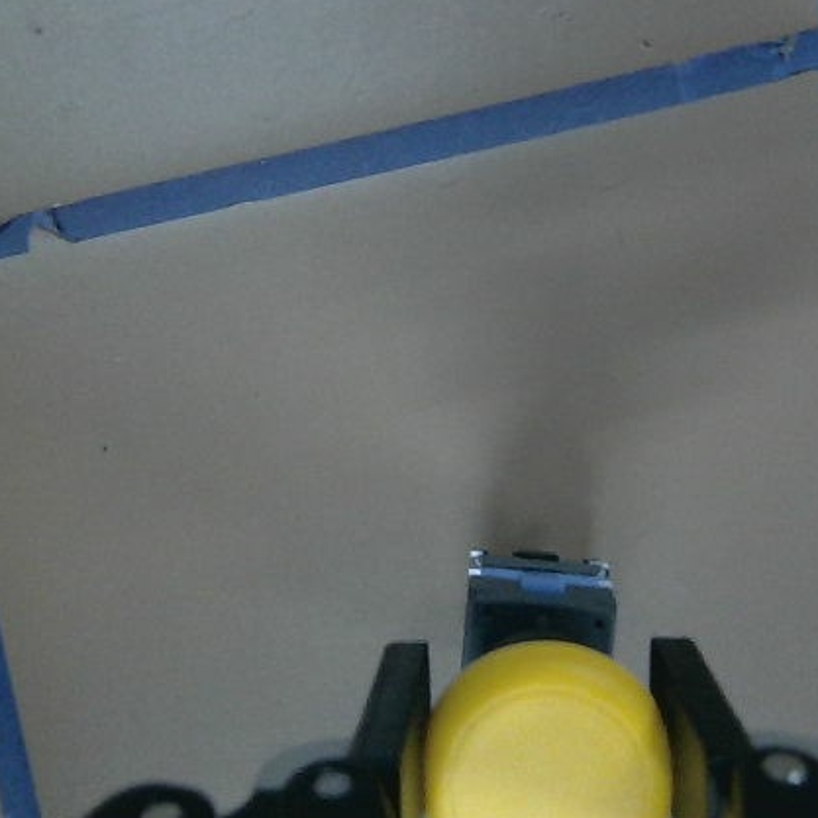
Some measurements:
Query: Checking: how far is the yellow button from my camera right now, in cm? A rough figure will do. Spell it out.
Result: Fourteen centimetres
